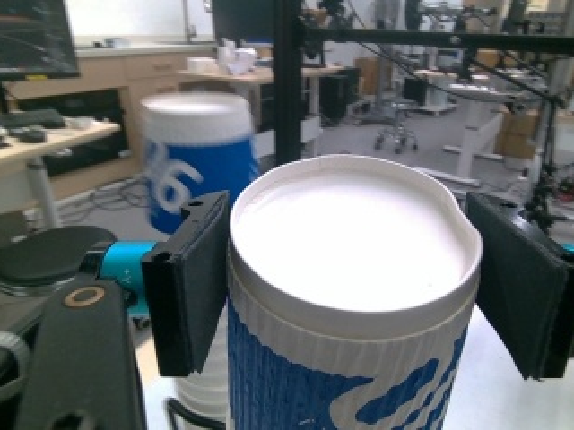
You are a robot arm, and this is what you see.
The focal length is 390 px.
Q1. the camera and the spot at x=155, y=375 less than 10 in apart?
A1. Nope.

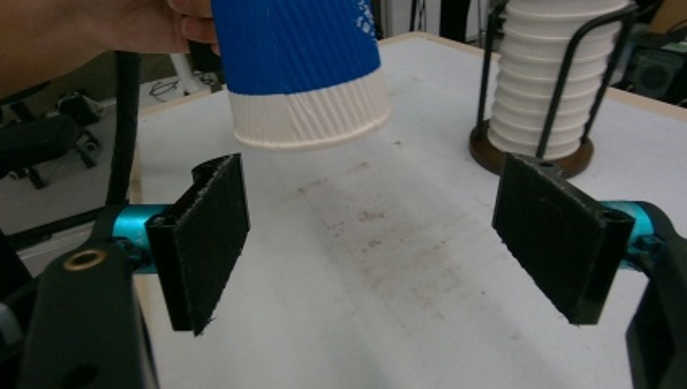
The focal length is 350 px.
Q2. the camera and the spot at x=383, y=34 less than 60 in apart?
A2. Nope.

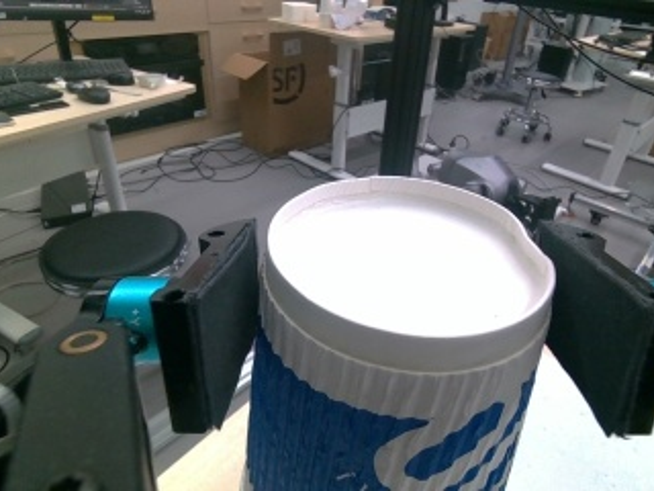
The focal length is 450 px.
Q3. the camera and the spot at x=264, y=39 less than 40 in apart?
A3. Nope.

